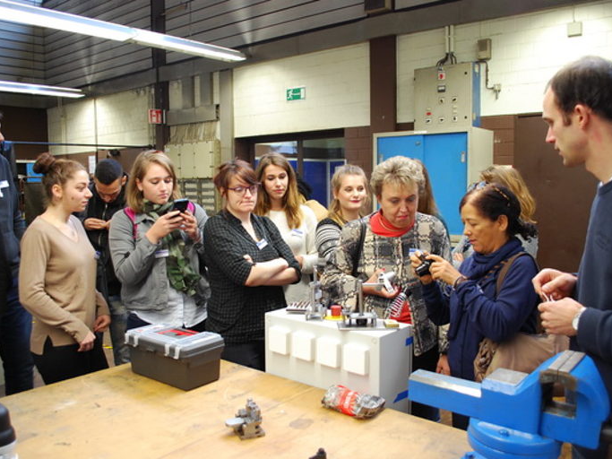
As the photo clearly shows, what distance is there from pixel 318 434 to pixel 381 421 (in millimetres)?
179

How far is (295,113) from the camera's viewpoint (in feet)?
19.0

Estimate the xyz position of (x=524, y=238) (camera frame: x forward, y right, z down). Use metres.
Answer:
(1.63, 0.71, 0.03)

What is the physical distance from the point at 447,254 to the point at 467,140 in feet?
7.31

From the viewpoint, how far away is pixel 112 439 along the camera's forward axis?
128 centimetres

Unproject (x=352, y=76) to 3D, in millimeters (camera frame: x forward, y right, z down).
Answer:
(5200, 482, -1580)

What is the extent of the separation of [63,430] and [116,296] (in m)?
1.24

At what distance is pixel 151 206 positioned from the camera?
2.18 metres

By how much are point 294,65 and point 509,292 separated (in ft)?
15.8

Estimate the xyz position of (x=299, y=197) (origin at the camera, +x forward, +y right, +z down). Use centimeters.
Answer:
(266, -3, -17)

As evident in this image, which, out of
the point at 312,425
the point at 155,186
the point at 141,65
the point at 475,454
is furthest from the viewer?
the point at 141,65

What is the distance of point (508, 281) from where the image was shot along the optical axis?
148 centimetres

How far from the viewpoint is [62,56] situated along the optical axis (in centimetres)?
874

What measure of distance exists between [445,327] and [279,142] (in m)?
4.74

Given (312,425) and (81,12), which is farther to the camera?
(81,12)

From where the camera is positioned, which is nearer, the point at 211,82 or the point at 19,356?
the point at 19,356

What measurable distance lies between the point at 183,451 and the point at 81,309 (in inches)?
38.5

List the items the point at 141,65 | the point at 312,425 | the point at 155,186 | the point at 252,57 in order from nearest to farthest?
the point at 312,425 → the point at 155,186 → the point at 252,57 → the point at 141,65

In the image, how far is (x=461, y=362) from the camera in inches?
63.0

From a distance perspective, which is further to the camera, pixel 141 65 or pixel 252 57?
pixel 141 65

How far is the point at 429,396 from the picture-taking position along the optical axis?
106 centimetres

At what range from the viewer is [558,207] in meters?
4.00

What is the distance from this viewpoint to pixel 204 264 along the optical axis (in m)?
2.25
